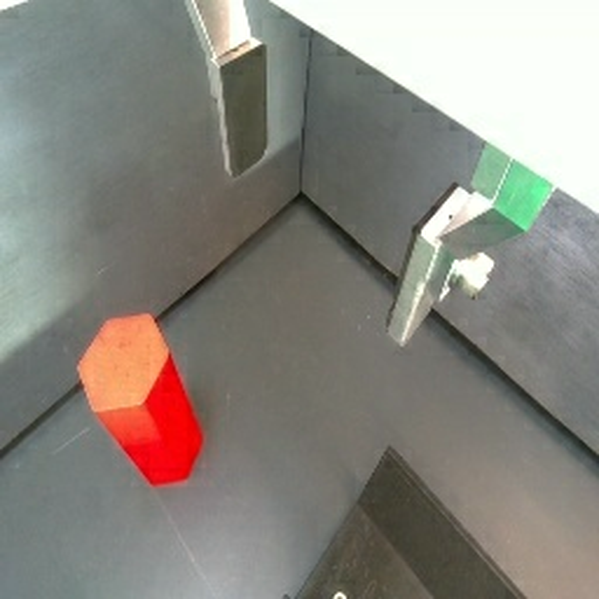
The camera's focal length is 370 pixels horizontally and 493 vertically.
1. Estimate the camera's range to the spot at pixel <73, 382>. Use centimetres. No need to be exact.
That's 30 cm.
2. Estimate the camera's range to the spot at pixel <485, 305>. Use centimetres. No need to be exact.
That's 31 cm.
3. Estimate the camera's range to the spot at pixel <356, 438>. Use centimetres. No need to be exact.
That's 29 cm.
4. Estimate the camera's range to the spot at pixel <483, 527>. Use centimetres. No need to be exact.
That's 26 cm.
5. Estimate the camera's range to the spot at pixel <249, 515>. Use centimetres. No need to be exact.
That's 26 cm.
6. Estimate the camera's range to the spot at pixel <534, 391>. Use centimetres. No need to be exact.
That's 29 cm.
